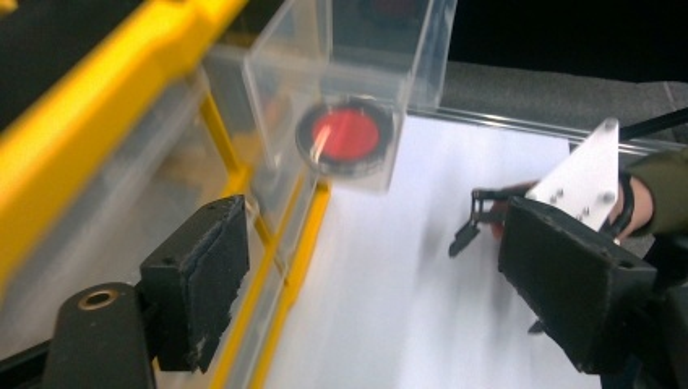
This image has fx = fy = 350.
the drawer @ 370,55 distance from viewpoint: 291 mm
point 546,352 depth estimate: 352 mm
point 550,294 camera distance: 81 mm
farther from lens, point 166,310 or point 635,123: point 635,123
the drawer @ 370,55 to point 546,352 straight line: 334 mm
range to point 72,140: 105 mm
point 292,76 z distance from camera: 159 mm
